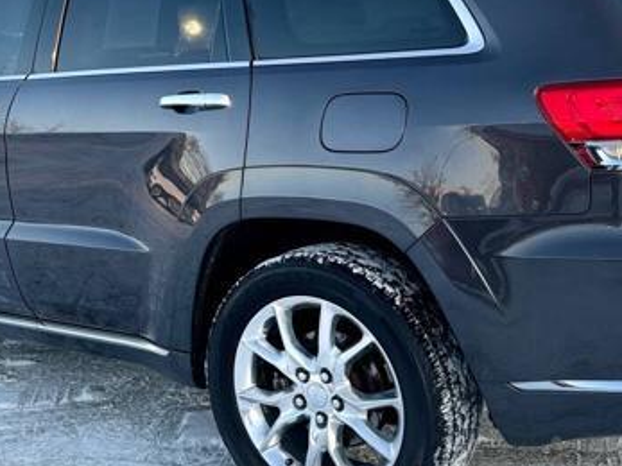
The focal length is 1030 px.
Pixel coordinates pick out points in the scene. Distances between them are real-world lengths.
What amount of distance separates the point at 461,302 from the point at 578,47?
2.32 feet

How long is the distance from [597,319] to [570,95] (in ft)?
1.80

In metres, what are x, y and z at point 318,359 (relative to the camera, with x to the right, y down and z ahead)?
(0.02, 0.36, 2.98)

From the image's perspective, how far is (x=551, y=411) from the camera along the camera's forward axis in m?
2.69

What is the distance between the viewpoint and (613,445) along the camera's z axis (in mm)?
3644

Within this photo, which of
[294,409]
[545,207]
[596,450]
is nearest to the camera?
[545,207]

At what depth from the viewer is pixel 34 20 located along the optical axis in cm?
364

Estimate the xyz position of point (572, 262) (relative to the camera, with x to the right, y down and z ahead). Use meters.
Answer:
(0.63, 0.07, 2.53)

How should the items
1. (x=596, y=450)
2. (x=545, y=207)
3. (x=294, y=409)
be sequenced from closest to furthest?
(x=545, y=207), (x=294, y=409), (x=596, y=450)

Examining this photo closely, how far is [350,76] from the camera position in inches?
112

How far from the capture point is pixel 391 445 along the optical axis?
2886 mm

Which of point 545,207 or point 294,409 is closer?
point 545,207

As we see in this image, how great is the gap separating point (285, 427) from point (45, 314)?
1.06 metres

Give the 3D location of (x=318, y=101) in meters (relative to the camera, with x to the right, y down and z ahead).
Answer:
(0.02, -0.37, 2.87)

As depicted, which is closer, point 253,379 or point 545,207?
point 545,207

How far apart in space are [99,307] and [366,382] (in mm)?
1000

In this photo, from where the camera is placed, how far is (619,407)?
263cm

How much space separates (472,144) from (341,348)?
0.74 meters

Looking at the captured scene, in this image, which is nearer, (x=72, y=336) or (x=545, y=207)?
(x=545, y=207)

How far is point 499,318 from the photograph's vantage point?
2.66 metres

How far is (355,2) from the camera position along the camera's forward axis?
295 cm

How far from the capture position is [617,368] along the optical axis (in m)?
2.60

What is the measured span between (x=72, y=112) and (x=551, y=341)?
1736mm
